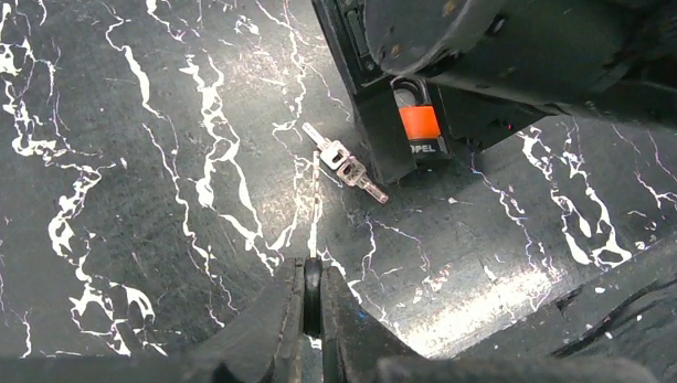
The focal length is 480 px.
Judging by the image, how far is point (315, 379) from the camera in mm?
321

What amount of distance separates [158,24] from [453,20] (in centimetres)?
32.2

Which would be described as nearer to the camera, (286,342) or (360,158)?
(286,342)

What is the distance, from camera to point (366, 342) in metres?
0.083

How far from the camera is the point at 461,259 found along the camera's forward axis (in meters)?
0.343

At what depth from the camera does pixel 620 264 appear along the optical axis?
351 mm

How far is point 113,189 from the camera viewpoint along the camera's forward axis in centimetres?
33.7

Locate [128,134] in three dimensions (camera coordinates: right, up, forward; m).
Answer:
(-0.154, 0.042, 0.345)

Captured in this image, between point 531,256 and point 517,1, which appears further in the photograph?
point 531,256

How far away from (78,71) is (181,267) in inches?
6.61

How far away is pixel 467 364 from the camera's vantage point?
3.3cm

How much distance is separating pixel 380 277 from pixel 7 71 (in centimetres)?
31.6

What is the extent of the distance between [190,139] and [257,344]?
0.290 metres

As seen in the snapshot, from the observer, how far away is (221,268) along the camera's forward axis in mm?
331

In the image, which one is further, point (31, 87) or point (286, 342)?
point (31, 87)

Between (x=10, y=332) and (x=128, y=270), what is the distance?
3.55 inches

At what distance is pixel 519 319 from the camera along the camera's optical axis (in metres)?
0.338

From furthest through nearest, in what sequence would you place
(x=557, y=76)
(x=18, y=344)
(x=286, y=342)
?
1. (x=18, y=344)
2. (x=557, y=76)
3. (x=286, y=342)

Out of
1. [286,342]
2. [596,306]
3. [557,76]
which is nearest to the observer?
[286,342]

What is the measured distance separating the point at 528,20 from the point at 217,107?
0.926 ft

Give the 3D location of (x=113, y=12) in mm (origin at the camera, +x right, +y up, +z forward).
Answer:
(-172, 137, 363)

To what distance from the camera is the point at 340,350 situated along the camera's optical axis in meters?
0.079

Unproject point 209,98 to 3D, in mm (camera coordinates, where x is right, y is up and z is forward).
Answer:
(-96, 69, 355)
